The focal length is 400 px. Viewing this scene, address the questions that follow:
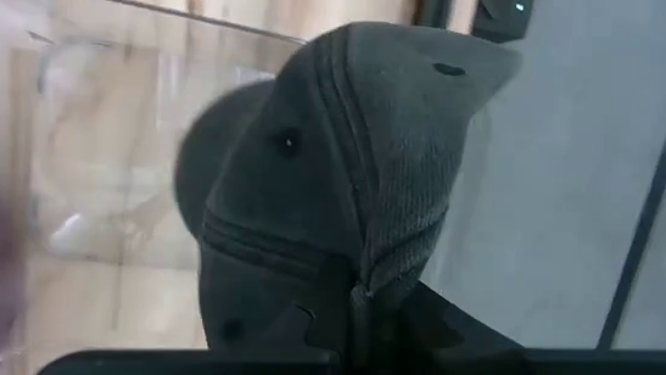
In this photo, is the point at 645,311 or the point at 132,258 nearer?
the point at 132,258

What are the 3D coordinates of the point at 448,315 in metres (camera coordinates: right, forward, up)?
(0.020, 0.070, -0.023)

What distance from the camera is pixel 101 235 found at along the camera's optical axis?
0.261m

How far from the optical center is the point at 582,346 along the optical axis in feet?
5.094

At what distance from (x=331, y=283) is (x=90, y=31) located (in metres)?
0.243

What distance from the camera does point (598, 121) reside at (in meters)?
1.359

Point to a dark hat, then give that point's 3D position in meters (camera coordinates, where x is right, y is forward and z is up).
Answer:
(343, 161), at (0.003, 0.097, 0.006)

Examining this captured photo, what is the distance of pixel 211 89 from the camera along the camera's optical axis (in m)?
0.261

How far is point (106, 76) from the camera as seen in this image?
9.63 inches

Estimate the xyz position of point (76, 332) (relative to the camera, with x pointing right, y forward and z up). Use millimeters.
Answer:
(-182, 269, -103)

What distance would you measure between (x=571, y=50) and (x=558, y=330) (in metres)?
1.009

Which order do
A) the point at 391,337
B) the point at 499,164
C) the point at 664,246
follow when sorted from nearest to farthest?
the point at 391,337 < the point at 499,164 < the point at 664,246

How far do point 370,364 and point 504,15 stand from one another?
705mm

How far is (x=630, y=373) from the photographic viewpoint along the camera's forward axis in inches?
1.44

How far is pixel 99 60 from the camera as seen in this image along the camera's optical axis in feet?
0.794

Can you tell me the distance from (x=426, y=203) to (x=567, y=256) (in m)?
1.611

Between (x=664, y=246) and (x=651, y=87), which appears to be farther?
(x=664, y=246)

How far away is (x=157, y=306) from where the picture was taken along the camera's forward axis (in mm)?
280
